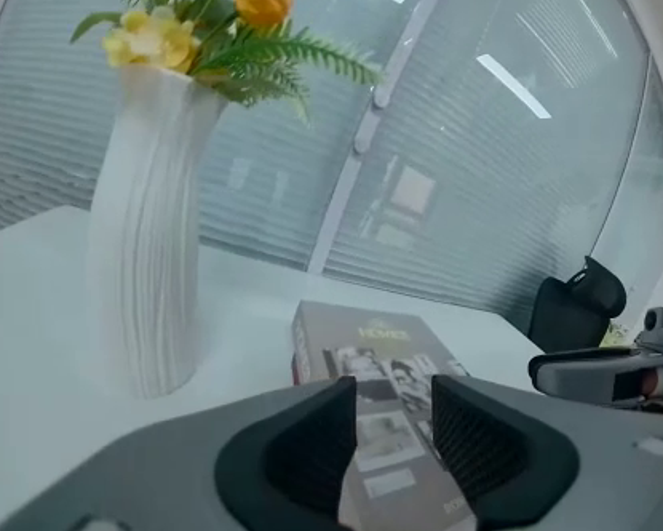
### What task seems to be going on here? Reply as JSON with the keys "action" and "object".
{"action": "reaching to grasp", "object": "book"}

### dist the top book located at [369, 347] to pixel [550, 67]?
0.866 m

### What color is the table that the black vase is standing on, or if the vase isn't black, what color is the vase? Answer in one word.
White

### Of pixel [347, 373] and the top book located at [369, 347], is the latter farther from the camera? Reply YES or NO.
YES

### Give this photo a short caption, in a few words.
Gripper approaching a tabletop

